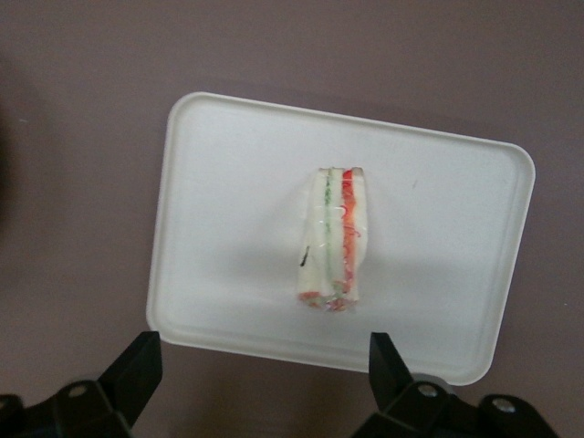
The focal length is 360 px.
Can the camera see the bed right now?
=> no
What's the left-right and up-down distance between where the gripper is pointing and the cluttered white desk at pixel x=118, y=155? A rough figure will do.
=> not in this picture
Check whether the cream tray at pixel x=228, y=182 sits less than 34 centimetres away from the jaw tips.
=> yes
